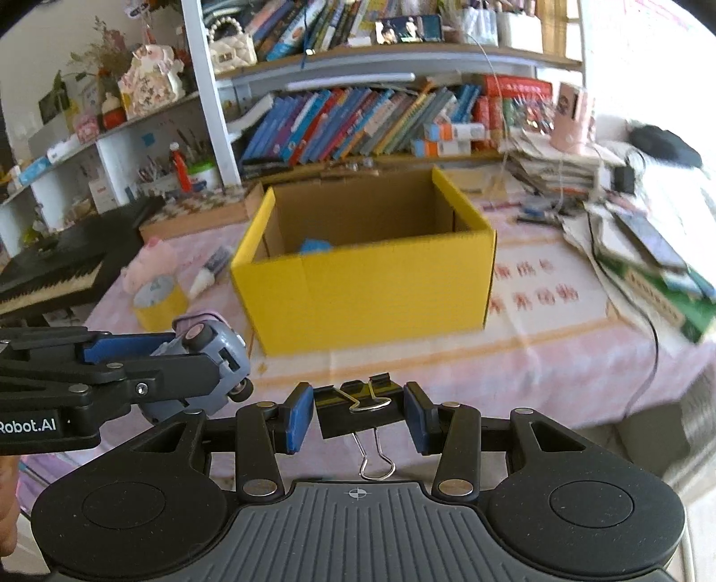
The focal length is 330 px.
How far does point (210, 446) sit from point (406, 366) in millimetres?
253

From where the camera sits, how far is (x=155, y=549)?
0.033 meters

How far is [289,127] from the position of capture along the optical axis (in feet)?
2.423

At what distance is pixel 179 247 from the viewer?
2.013 ft

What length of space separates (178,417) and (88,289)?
707 millimetres

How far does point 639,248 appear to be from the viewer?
354mm

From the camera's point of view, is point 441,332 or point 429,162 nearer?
point 441,332

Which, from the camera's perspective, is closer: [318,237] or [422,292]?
[422,292]

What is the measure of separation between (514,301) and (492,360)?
10.0 cm

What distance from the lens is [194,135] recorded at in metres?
0.861

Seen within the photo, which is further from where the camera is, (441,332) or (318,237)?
(318,237)

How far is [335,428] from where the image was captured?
134 mm

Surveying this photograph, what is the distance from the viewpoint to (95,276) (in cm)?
56.9

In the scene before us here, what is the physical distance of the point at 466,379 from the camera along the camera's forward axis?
300mm

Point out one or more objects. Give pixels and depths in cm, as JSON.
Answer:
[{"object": "pink tablecloth", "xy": [559, 340], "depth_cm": 31.6}, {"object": "black binder clip", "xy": [360, 405], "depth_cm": 13.2}]

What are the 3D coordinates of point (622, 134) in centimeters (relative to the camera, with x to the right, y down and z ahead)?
(103.8, -69.2, 87.2)

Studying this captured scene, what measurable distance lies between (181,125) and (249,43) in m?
0.462

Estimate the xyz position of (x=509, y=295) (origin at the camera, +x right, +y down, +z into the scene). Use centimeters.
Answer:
(18.4, -1.8, 38.2)
